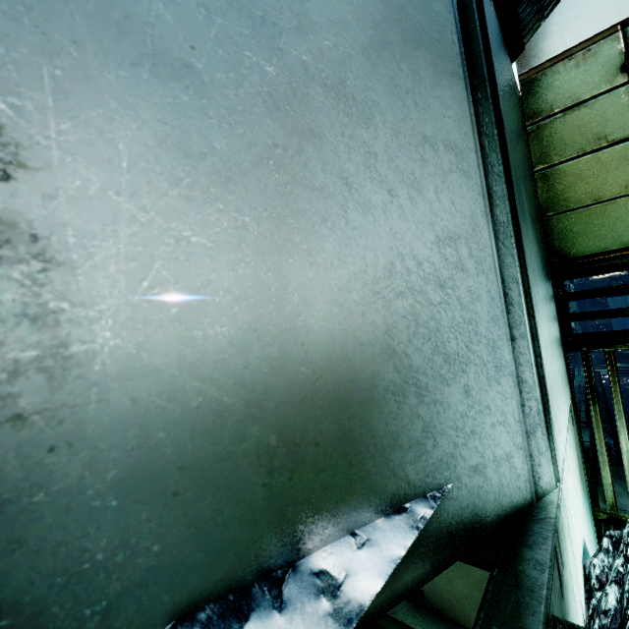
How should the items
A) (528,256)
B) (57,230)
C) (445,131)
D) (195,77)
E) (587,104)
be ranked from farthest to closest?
(587,104) > (528,256) > (445,131) > (195,77) > (57,230)

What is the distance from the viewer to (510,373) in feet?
4.17

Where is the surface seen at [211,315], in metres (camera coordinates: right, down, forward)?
(-0.24, 0.00, 0.72)

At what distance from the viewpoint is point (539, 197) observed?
9.36 ft

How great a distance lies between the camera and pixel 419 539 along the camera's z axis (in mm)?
947

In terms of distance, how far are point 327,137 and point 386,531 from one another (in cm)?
113

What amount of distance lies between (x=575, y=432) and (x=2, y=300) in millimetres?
3357

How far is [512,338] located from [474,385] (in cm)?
33

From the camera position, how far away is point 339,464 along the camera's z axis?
84 cm

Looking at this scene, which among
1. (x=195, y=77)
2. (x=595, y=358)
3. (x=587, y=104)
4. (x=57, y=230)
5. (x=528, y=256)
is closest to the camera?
(x=57, y=230)

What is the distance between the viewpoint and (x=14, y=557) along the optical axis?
0.52 meters

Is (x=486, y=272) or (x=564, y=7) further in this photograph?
(x=564, y=7)

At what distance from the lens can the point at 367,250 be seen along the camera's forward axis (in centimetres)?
97

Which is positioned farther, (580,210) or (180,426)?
(580,210)

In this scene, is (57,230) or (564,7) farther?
(564,7)

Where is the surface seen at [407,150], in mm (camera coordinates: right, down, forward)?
(329, -580, 1115)

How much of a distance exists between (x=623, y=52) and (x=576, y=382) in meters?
14.7

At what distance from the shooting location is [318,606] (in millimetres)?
644

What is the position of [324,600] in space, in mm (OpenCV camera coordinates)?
(21, 596, 655)

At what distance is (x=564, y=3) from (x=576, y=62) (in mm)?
538

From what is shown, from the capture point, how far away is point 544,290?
6.76 ft

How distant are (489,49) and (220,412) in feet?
6.51

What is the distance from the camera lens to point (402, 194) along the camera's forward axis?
3.54ft
